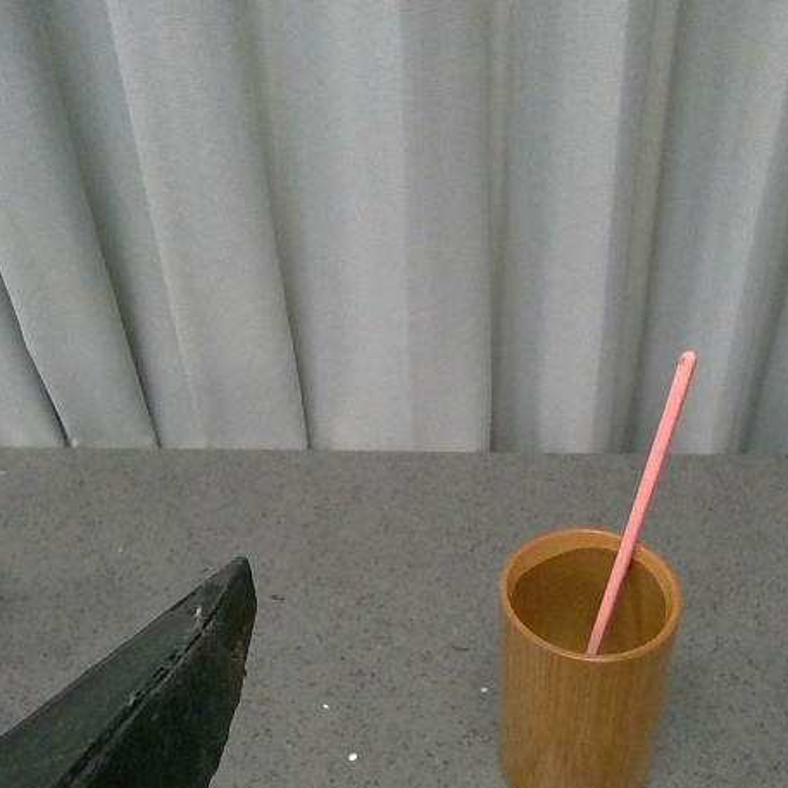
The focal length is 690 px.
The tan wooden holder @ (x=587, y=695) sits 21cm from the gripper's fingertips.
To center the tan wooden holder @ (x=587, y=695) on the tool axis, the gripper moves 4cm to the right and 17cm down.
